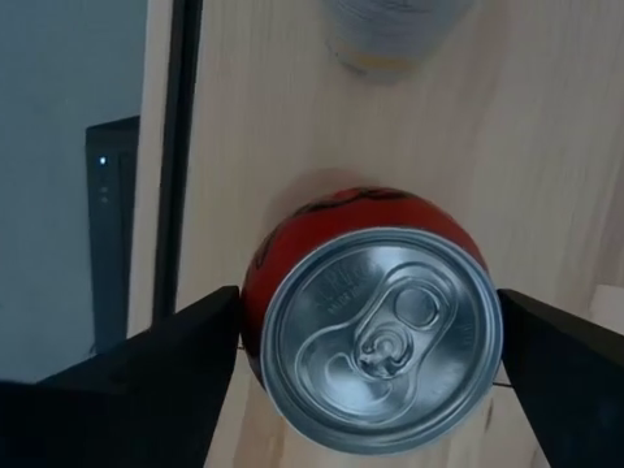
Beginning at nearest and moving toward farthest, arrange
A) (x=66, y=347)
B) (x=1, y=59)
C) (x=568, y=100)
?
(x=568, y=100), (x=1, y=59), (x=66, y=347)

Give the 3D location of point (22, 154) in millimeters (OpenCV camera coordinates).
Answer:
(-698, -193, 1063)

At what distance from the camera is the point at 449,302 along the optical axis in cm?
9.2

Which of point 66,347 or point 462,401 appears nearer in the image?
point 462,401

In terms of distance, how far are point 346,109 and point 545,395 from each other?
14.7 cm

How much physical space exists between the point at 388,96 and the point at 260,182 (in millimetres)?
72

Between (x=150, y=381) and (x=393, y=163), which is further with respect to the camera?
(x=393, y=163)

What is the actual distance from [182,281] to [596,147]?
0.793ft

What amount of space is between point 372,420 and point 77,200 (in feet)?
3.757

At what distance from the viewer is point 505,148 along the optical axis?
194mm

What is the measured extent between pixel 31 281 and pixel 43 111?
436 millimetres

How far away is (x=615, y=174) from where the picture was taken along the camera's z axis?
0.235 meters

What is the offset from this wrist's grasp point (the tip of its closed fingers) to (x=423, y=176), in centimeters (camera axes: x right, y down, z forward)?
(3.5, -4.8, 8.9)

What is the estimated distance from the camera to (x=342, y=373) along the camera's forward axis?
95 millimetres

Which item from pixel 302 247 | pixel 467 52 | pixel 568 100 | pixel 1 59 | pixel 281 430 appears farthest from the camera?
pixel 1 59

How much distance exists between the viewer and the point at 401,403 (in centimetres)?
9.6

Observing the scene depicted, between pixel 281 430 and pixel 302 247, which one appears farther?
pixel 281 430

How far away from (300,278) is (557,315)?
5.6 centimetres

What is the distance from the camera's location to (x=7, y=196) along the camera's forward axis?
109.4cm

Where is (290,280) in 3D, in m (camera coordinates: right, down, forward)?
(-0.004, 0.010, 0.090)

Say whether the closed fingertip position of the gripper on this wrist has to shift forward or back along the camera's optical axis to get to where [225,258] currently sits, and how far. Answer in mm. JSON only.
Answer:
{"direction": "forward", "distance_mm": 101}

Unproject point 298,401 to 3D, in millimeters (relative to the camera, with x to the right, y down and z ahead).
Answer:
(-3, 38, 95)

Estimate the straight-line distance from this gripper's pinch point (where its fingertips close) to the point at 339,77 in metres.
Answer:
0.125

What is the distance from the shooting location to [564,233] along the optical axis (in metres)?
0.243

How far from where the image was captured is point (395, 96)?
193 millimetres

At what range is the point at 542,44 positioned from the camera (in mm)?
185

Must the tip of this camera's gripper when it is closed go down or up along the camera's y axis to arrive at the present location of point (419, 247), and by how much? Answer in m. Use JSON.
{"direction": "up", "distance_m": 0.017}
